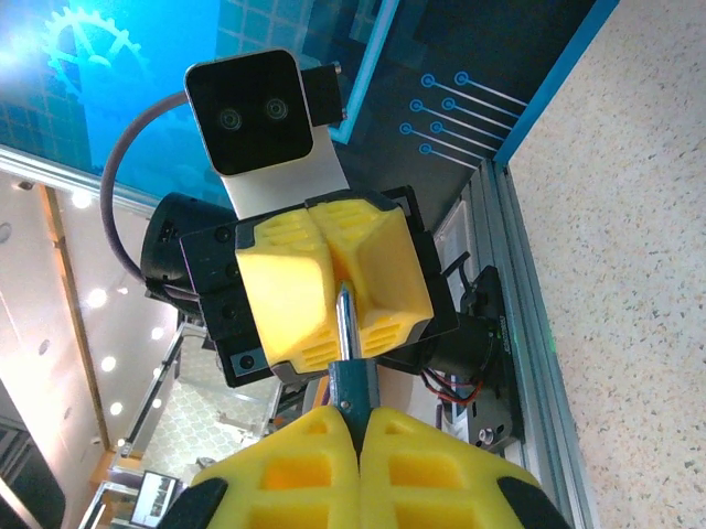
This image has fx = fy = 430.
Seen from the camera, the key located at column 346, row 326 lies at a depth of 4 in.
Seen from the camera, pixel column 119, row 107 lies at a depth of 25 in.
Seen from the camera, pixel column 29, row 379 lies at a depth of 136 in.
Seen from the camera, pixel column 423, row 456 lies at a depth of 3 in.
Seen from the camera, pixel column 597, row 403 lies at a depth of 11 in.
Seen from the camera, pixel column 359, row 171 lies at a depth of 26 in.
